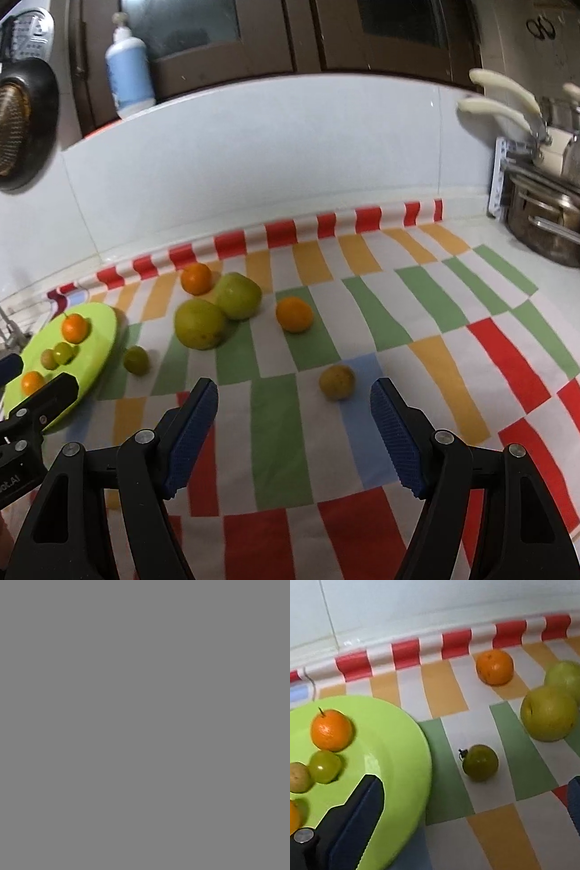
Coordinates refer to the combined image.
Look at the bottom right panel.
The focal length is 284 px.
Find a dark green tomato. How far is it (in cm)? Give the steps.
Location: (479, 762)
Edges: (474, 745), (485, 780)
Size in the image = √((485 − 474)² + (780 − 745)²) = 37 px
Physical size ≈ 2.9 cm
Depth = focal length × physical size ÷ size in the image = 284 × 2.9 ÷ 37 = 22.3 cm
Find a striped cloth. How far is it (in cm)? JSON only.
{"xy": [511, 852], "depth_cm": 17.2}
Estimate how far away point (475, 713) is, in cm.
28.5
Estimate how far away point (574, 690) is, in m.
0.258
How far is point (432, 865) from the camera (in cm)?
16.7
